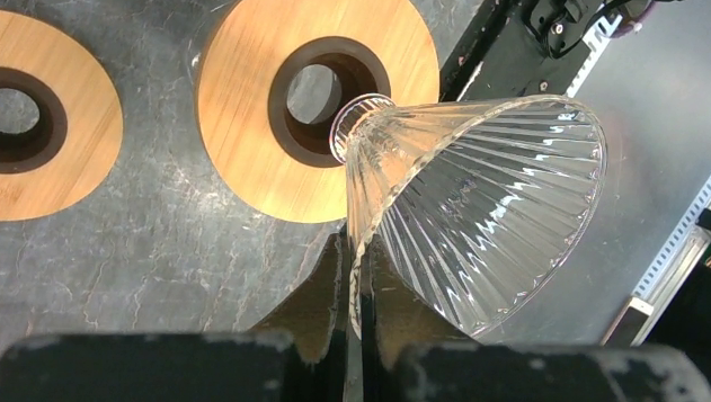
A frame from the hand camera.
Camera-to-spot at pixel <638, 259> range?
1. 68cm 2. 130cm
1
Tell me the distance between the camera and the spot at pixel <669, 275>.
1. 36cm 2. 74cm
2
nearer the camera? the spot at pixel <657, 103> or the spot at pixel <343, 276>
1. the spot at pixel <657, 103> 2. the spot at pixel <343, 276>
2
